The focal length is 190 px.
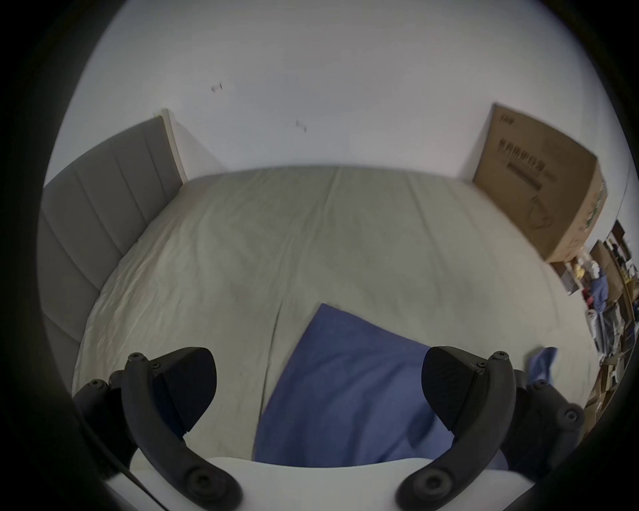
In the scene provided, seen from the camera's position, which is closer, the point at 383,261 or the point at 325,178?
the point at 383,261

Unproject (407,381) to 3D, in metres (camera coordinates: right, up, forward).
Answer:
(0.123, -0.175, 0.207)

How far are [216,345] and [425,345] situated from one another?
0.322 metres

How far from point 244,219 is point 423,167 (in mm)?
813

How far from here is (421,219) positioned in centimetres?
46.1

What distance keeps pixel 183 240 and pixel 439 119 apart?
1.058 meters

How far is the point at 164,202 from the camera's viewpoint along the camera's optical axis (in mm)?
588

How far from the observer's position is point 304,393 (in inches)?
8.03

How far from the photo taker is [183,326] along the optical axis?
25.9 centimetres

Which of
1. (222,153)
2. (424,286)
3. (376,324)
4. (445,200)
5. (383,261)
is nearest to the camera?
(376,324)

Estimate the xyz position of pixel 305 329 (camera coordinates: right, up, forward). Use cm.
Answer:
(-2.2, -11.0, 26.8)

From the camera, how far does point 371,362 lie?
0.230 m

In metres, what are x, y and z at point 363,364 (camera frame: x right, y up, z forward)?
(0.061, -0.150, 0.229)

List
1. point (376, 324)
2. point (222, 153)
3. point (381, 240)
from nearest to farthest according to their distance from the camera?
1. point (376, 324)
2. point (381, 240)
3. point (222, 153)

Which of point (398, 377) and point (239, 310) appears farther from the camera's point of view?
point (239, 310)

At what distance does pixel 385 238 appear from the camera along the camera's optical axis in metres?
0.406

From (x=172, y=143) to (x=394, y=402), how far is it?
1112 mm

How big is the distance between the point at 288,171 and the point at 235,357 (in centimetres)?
64.0

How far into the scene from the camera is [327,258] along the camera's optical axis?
365 mm

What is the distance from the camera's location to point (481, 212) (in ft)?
1.708

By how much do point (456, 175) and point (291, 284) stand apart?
1.000 metres

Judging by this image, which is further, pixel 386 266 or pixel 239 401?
pixel 386 266

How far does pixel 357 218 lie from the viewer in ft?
1.493
